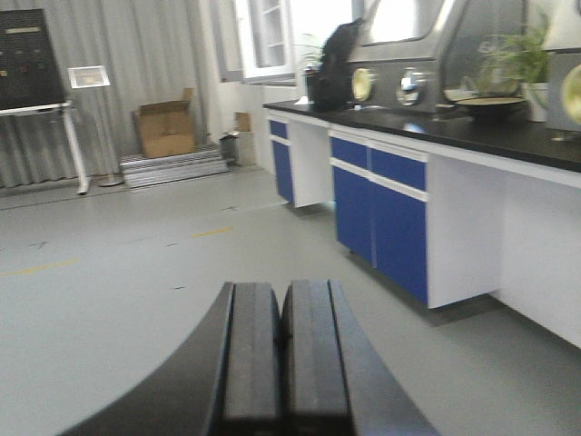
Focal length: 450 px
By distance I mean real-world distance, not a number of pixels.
How far is the spot at pixel (55, 261) located from the spot at pixel (37, 387)?
Answer:
123 cm
Find the real distance, not the image one, between the spot at pixel (461, 158) and the spot at pixel (442, 141).
Answer:
9 cm
Which is nearest the camera out of the spot at pixel (37, 387) and the spot at pixel (461, 158)?
Answer:
the spot at pixel (461, 158)
